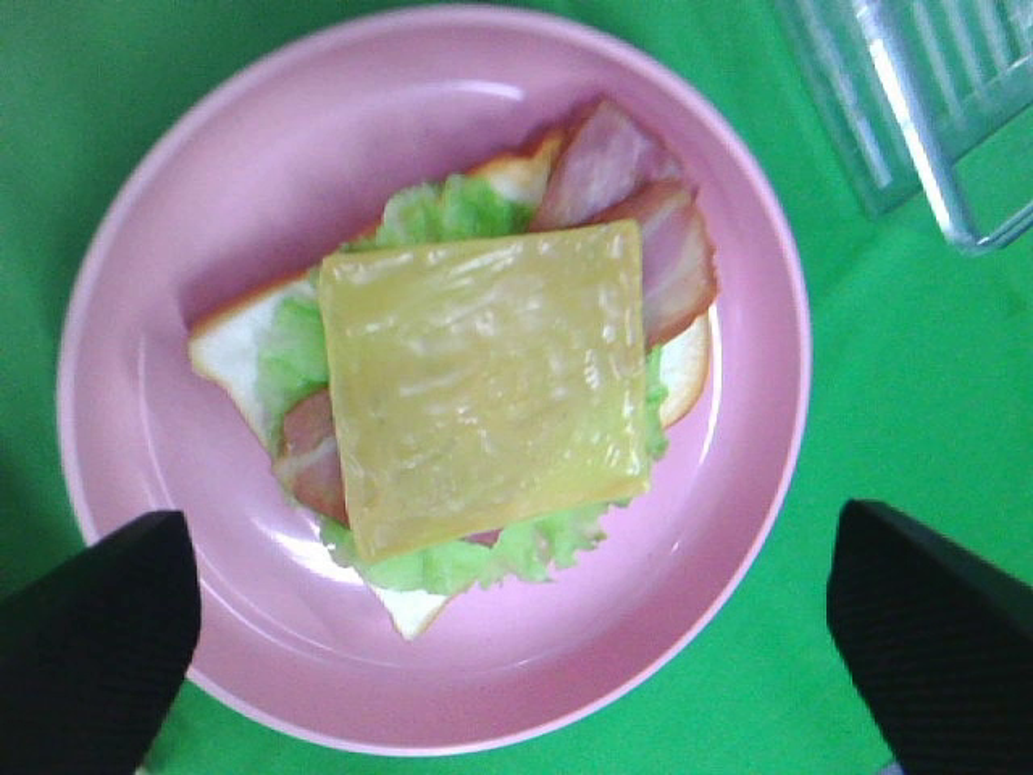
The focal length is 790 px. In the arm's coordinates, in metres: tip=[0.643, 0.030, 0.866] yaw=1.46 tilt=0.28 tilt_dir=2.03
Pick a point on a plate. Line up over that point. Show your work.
Plate: pixel (381, 104)
Going straight down, the gripper lands at: (419, 393)
Error right in the image: about -0.007 m
Error up in the image: about 0.076 m
Image right, in the arm's axes = (cos(yaw), sin(yaw)) = (cos(1.46), sin(1.46)) = (0.111, 0.994)
Image up, in the arm's axes = (-sin(yaw), cos(yaw)) = (-0.994, 0.111)
Move = error right * image right + error up * image up = -0.007 * (0.111, 0.994) + 0.076 * (-0.994, 0.111) = (-0.076, 0.001) m
New position = tip + move = (0.643, 0.030) + (-0.076, 0.001) = (0.567, 0.031) m
Length of the move = sqrt((-0.076)^2 + 0.001^2) = 0.076 m
Lined up before moving (within 0.02 m)? 0.076 >= 0.02, so no
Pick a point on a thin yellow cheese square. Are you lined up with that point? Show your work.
Thin yellow cheese square: pixel (486, 356)
Going straight down, the gripper lands at: (419, 393)
Error right in the image: about 0.018 m
Error up in the image: about 0.010 m
Image right, in the arm's axes = (cos(yaw), sin(yaw)) = (cos(1.46), sin(1.46)) = (0.111, 0.994)
Image up, in the arm's axes = (-sin(yaw), cos(yaw)) = (-0.994, 0.111)
Move = error right * image right + error up * image up = 0.018 * (0.111, 0.994) + 0.010 * (-0.994, 0.111) = (-0.008, 0.019) m
New position = tip + move = (0.643, 0.030) + (-0.008, 0.019) = (0.635, 0.049) m
Length of the move = sqrt((-0.008)^2 + 0.019^2) = 0.021 m
Lined up (within 0.02 m)? 0.021 >= 0.02, so no
